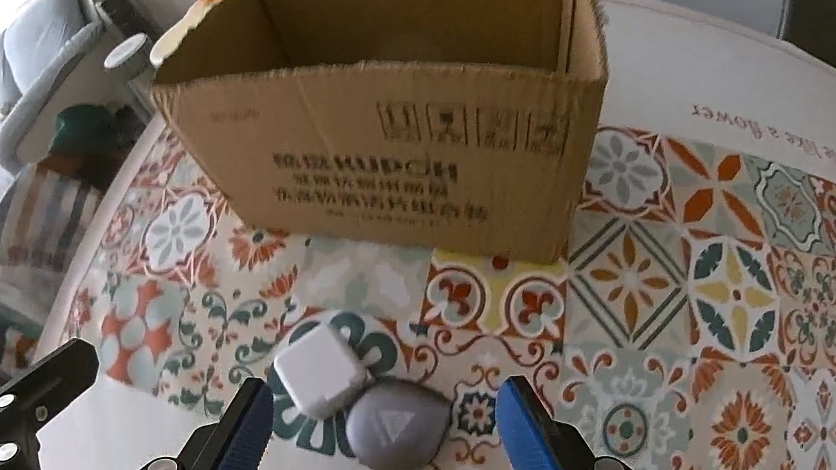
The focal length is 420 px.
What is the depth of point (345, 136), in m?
0.197
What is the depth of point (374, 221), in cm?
26.9
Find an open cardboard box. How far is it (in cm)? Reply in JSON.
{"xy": [398, 126], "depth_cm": 18.2}
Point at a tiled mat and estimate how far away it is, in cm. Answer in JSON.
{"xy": [721, 299], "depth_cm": 22.7}
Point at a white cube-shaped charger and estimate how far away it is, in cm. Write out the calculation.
Position in the image: (318, 372)
Edge pixels: (299, 337), (344, 408)
Size in the image = sqrt((344 - 299)^2 + (408 - 337)^2) = 84 px
Physical size ≈ 4.9 cm
Depth = focal length * physical size / size in the image = 420 * 4.9 / 84 = 24.5 cm
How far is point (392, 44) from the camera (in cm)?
29.4
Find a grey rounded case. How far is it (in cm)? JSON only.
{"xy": [395, 433], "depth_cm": 21.1}
